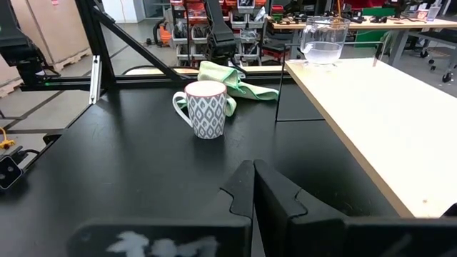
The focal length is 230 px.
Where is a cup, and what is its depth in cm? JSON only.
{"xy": [203, 93], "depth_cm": 44.7}
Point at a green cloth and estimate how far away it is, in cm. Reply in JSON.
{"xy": [215, 72], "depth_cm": 62.3}
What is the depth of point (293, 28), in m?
2.34
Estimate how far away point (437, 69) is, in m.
3.55
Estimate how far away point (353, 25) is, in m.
2.28
